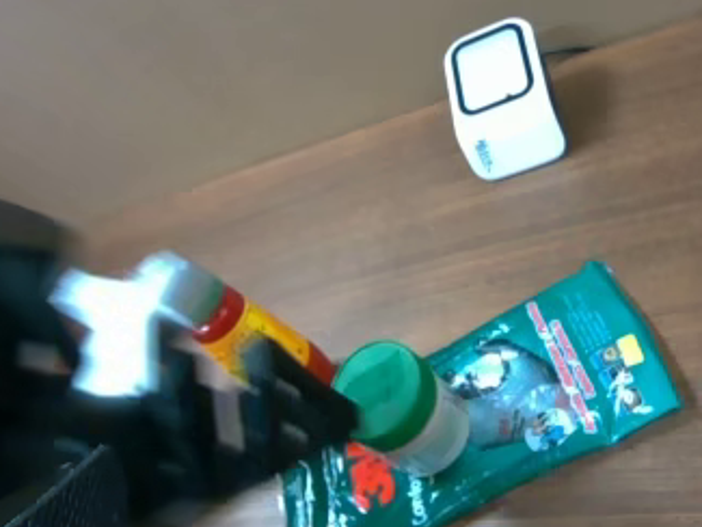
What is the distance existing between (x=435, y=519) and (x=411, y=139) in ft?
1.372

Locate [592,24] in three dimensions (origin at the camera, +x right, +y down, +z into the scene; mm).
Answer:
(239, -236, 655)

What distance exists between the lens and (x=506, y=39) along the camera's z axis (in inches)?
24.13

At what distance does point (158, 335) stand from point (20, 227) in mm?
84

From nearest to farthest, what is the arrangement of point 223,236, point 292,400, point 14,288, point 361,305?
point 14,288, point 292,400, point 361,305, point 223,236

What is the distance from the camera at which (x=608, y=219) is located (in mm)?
535

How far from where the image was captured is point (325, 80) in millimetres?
778

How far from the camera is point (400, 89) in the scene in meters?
0.767

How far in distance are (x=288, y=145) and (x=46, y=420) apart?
2.034 ft

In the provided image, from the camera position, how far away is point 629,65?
0.627m

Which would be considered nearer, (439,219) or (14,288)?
(14,288)

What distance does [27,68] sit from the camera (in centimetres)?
84.8

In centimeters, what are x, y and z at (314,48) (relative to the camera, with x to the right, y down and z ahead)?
(-3.6, -22.8, 74.7)

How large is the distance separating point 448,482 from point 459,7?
1.479 feet

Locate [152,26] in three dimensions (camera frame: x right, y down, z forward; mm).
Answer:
(-206, -250, 768)

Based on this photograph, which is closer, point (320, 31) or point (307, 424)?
point (307, 424)

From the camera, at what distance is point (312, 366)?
56.1 centimetres

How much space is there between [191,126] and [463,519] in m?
0.593

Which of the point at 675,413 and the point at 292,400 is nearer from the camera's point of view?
the point at 292,400

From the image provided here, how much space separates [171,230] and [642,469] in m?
0.660

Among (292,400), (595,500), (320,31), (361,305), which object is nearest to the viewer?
(292,400)

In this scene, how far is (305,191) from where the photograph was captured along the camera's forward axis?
2.630 ft

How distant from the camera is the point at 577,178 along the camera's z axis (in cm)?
57.9
